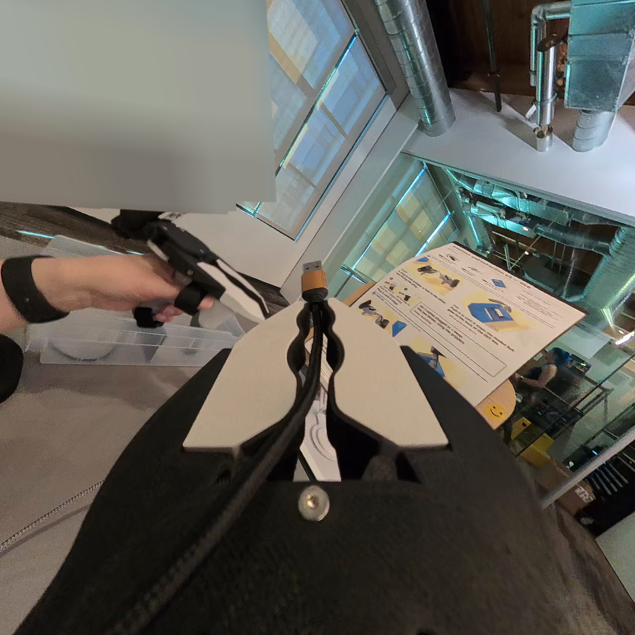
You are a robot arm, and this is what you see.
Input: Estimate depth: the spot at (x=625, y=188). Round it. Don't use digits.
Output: six feet
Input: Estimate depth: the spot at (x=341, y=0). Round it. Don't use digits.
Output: eight feet
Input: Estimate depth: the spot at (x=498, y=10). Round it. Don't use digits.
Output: eight feet
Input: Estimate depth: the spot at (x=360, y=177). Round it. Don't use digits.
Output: eleven feet
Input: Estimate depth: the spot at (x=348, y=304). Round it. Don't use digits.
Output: two feet
